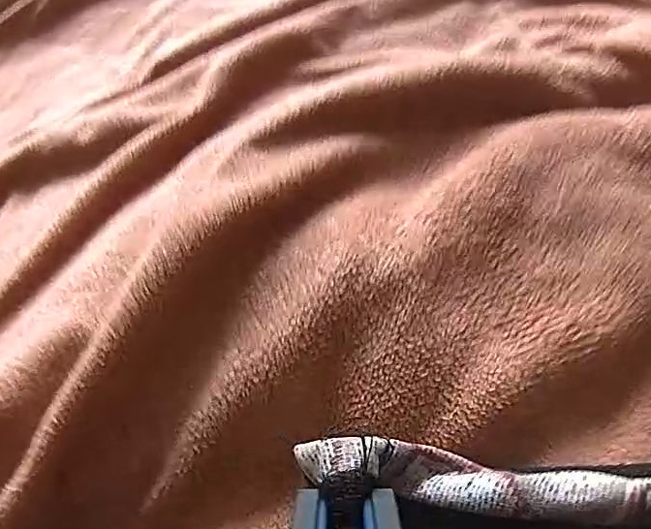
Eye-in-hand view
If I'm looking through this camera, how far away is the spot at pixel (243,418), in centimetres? About 12.7 centimetres.
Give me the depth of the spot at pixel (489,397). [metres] About 0.120 metres.
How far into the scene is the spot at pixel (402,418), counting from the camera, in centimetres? About 12.2 centimetres.
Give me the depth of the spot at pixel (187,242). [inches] About 5.6 inches.
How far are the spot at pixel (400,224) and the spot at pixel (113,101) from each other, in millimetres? About 145 millimetres.
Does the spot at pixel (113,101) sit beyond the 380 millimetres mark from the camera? Nope.
